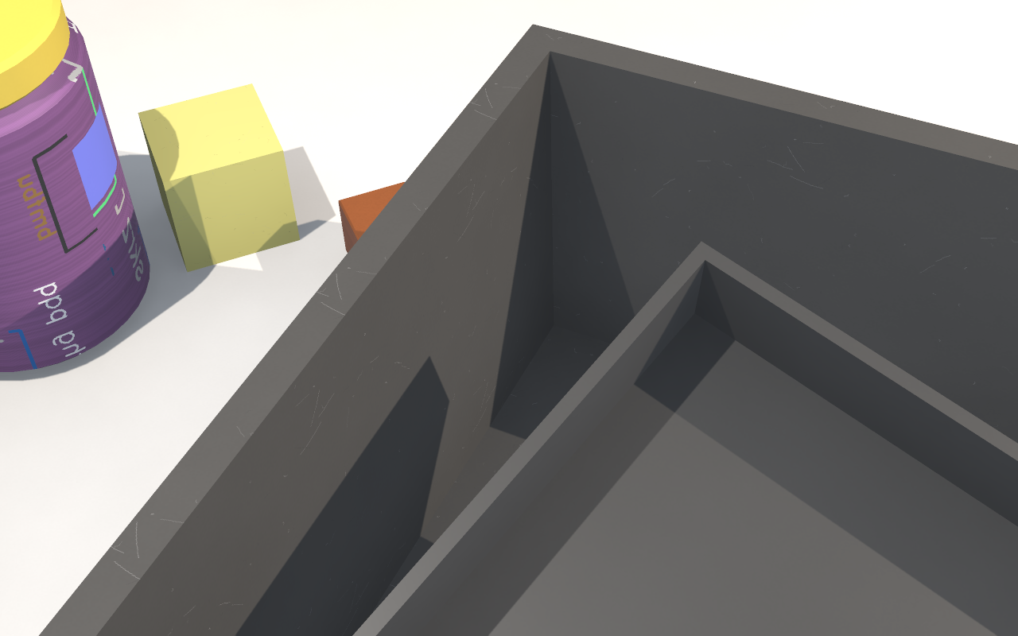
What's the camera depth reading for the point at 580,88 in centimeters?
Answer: 42.3 centimetres
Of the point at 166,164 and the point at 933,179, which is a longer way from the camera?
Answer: The point at 166,164
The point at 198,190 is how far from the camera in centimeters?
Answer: 50.8 centimetres
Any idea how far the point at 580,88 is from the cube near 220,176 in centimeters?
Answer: 15.2 centimetres
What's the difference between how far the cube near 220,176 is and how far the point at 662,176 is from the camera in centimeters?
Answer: 7.6 centimetres
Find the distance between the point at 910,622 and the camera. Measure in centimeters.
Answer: 33.9 centimetres
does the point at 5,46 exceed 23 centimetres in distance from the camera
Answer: Yes
